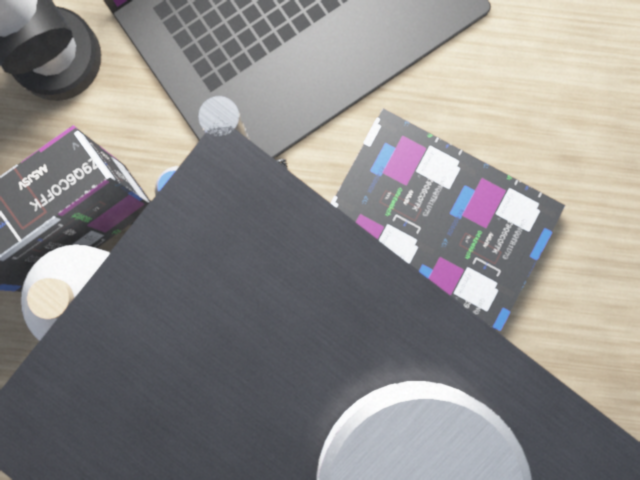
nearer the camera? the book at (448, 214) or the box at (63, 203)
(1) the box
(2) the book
1
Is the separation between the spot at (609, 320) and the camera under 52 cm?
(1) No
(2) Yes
1
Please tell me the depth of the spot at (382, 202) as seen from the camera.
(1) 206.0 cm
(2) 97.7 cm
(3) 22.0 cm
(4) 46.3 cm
2
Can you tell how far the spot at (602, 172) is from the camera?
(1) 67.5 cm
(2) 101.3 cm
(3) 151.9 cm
2
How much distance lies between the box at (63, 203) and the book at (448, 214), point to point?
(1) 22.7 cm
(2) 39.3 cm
2
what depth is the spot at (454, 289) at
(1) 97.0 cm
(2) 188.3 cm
1
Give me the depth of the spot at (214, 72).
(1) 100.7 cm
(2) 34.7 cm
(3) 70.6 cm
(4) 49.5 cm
1
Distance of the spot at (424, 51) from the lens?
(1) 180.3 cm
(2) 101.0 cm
2
